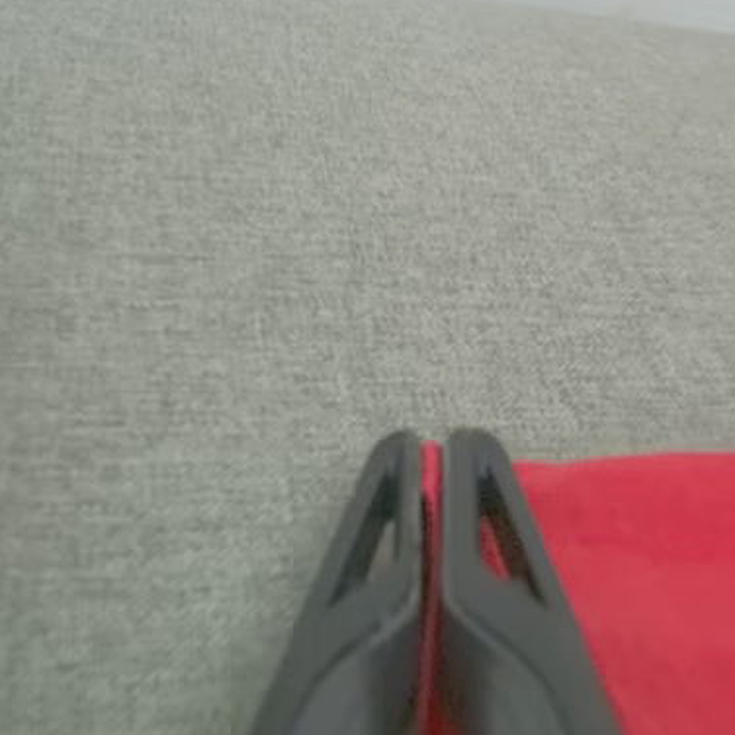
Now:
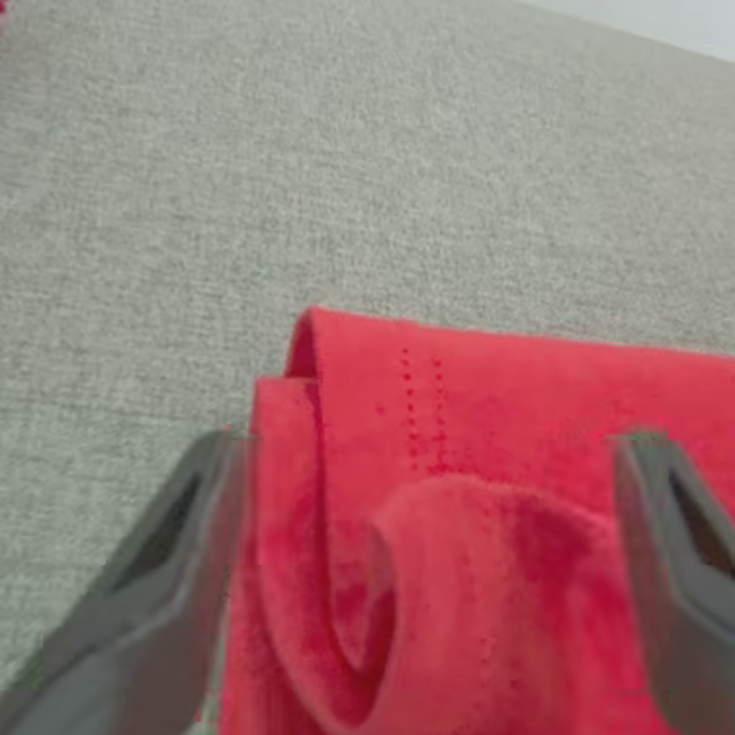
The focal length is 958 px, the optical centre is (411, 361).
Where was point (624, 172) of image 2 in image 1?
out of view
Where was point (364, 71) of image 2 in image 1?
[526, 272]
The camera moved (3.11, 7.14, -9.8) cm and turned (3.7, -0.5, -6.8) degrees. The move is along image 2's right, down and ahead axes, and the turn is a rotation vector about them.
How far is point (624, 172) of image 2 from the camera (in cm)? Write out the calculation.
In image 1: out of view, so can't triangulate
Estimated depth ≈ 24.3 cm
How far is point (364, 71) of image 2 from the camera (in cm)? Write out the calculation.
In image 1: (526, 272)
Lens distortion: small
Corrected for the turn = (526, 272) rotated by (-3.7, 0.5, 6.8) degrees = (540, 349)
Disparity in y = 349 − 71 = 278 px
Pixels from centre = 349 − 361 = -12 px
Depth = (focal length × move down − pixels from centre × move ahead) / disparity = (958 × 7.14 − (-12) × (-9.8)) / 278 = (6840.12 − 117.6) / 278 = 6722.52 / 278 = 24.2 cm
